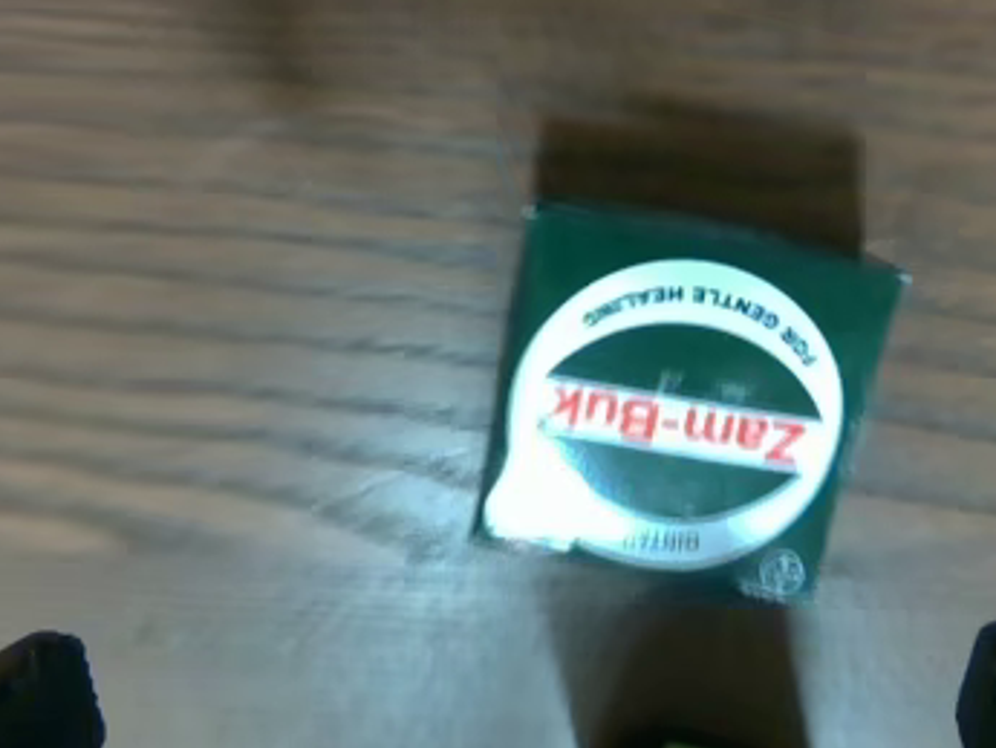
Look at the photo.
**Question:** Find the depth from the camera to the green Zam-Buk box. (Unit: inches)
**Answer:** About 6.1 in

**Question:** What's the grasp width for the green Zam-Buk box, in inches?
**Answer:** About 2.4 in

